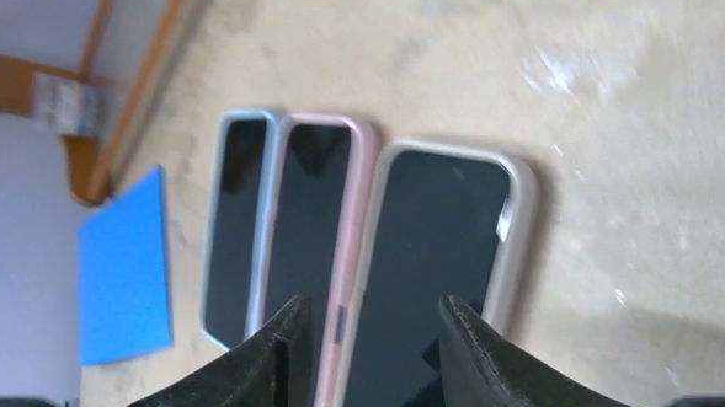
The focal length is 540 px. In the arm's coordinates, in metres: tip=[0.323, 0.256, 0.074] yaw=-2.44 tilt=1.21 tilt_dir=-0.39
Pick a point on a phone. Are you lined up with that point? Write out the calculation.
Phone: pixel (453, 192)
Going straight down, the gripper lands at: (517, 303)
Error right in the image ≈ -0.021 m
Error up in the image ≈ 0.042 m
Image right, in the arm's axes = (cos(yaw), sin(yaw)) = (cos(-2.44), sin(-2.44)) = (-0.764, -0.645)
Image up, in the arm's axes = (-sin(yaw), cos(yaw)) = (0.645, -0.764)
Move = error right × image right + error up × image up = -0.021 × (-0.764, -0.645) + 0.042 × (0.645, -0.764) = (0.043, -0.019) m
Goal = tip + move = (0.323, 0.256) + (0.043, -0.019) = (0.366, 0.237) m
Length of the move = √(0.043² + (-0.019)²) = 0.047 m
Lined up (within 0.02 m)? 0.047 ≥ 0.02, so no
